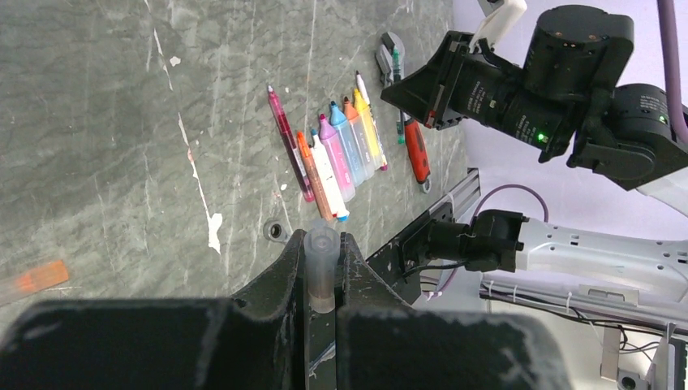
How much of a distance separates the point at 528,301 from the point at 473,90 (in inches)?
24.45

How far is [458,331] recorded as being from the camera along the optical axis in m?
0.033

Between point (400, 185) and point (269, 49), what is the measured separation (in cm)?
28.0

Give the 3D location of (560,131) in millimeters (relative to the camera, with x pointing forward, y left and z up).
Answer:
(314, -196, 60)

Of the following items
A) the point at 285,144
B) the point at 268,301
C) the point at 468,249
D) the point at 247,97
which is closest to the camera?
the point at 268,301

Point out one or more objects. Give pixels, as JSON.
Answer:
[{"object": "pale translucent cap", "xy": [322, 276]}]

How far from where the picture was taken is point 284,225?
1.137 ft

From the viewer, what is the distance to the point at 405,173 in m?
0.536

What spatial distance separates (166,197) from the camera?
0.838 ft

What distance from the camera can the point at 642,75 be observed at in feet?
1.923

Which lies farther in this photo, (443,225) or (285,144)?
(443,225)

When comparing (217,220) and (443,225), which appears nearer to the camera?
(217,220)

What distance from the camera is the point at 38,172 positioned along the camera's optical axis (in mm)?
198

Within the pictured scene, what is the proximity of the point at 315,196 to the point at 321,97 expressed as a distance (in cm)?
10.8

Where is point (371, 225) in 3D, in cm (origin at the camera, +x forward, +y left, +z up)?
(47.1, -3.9, -3.8)

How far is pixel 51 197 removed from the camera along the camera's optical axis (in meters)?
0.203

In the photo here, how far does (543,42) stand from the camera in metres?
0.271

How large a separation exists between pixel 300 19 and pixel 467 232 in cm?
38.3
